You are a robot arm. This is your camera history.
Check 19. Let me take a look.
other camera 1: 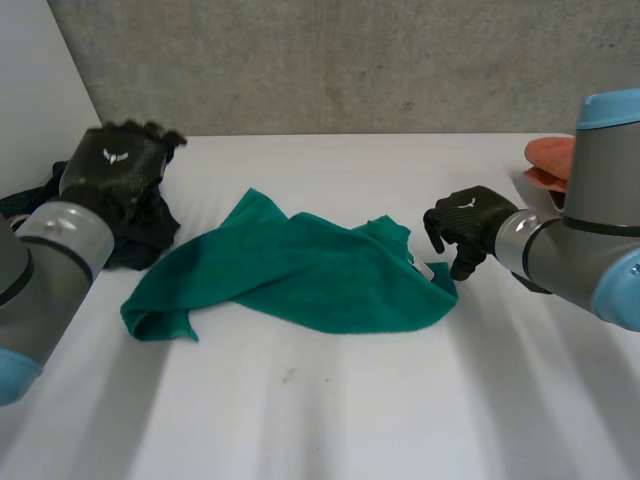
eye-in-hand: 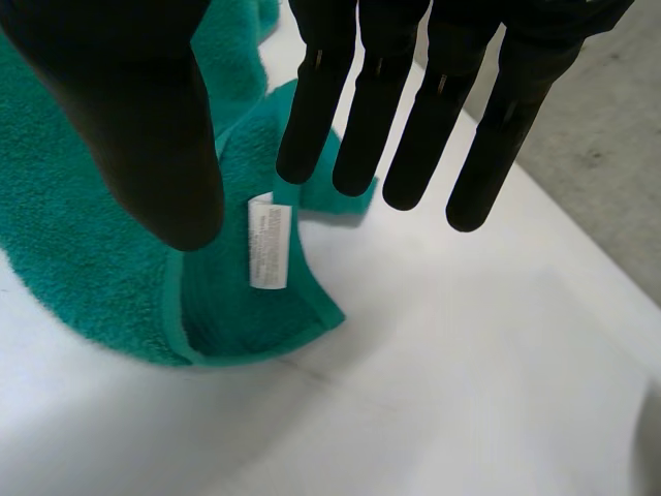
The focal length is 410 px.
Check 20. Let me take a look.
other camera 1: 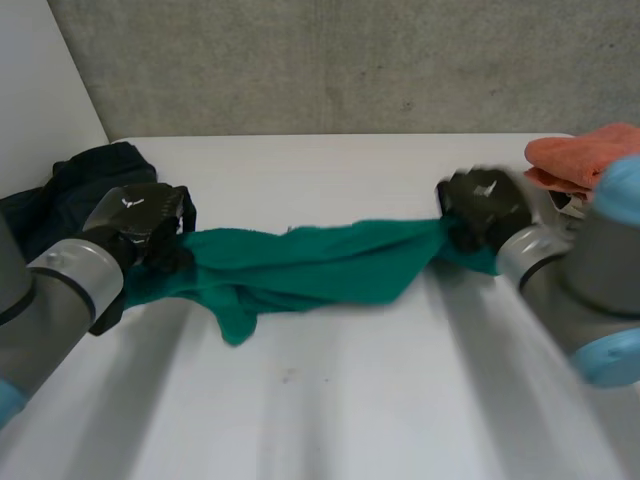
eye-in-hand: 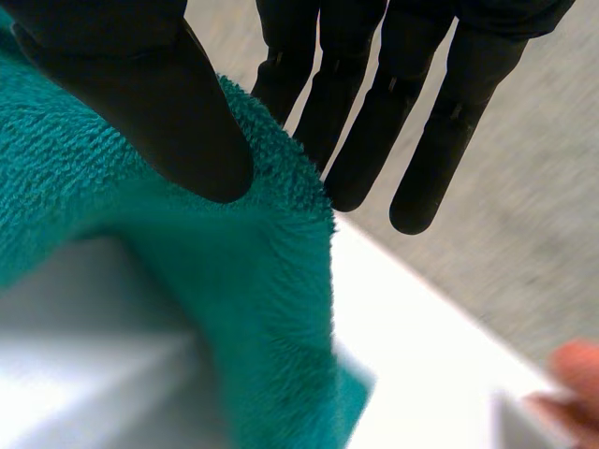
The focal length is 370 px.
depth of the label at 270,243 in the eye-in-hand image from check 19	8.6 inches
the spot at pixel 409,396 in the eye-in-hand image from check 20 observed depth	12.5 inches
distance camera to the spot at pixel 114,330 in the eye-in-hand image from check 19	6.6 inches
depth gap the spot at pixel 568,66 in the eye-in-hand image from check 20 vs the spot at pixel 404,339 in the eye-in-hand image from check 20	3.9 inches
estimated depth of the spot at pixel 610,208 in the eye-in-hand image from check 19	20.8 inches
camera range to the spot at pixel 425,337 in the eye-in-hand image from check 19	10.7 inches
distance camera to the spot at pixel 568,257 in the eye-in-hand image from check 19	17.9 inches
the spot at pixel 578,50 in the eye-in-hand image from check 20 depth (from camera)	19.1 inches
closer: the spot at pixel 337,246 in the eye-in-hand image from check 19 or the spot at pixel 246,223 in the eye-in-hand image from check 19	the spot at pixel 246,223 in the eye-in-hand image from check 19
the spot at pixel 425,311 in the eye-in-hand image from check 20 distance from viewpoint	18.9 inches
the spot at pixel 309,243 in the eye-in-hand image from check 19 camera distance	10.9 inches
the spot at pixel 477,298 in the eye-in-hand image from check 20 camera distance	22.9 inches
